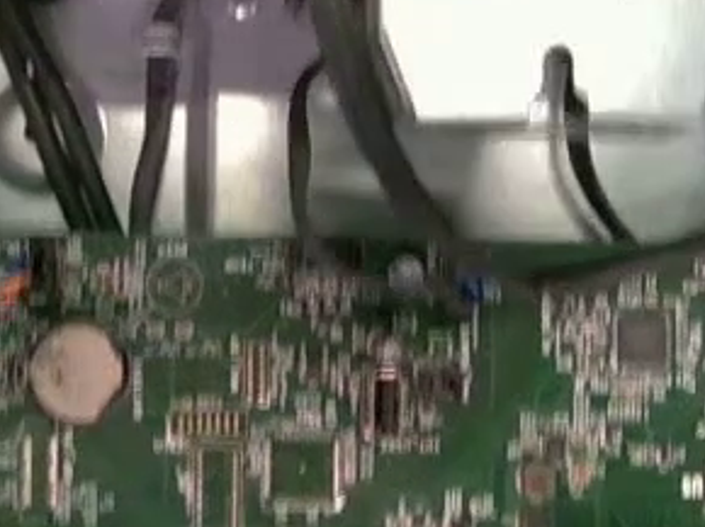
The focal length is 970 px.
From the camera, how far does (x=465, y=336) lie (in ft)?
0.704

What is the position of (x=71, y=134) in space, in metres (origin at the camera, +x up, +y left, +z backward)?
(0.030, 0.065, -0.218)

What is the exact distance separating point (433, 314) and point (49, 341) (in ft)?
0.273

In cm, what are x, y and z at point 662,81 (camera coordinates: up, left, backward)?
(2.5, -4.2, -13.6)

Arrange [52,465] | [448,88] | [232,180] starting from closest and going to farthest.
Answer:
[448,88]
[52,465]
[232,180]

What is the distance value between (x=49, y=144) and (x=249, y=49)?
0.169 ft

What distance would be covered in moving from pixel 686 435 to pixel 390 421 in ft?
0.225

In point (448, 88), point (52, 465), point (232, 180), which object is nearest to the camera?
point (448, 88)

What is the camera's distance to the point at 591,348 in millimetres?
217

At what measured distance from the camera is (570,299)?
0.713 feet

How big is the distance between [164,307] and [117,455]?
0.111ft

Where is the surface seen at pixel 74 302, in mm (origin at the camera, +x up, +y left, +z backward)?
(-8, 61, -206)

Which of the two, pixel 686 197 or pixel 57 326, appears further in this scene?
pixel 686 197

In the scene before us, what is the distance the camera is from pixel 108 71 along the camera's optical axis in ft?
0.744

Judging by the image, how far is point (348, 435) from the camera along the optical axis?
21.1 centimetres

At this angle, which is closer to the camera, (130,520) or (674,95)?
(674,95)

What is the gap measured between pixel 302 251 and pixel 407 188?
0.207ft

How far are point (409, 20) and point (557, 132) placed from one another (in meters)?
0.027

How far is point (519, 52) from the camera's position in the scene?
13.4 cm

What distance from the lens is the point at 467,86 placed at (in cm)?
13.3

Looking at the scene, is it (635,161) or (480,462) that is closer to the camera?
(480,462)

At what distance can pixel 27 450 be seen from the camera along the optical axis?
0.667 ft

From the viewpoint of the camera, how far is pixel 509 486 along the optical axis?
0.214 metres
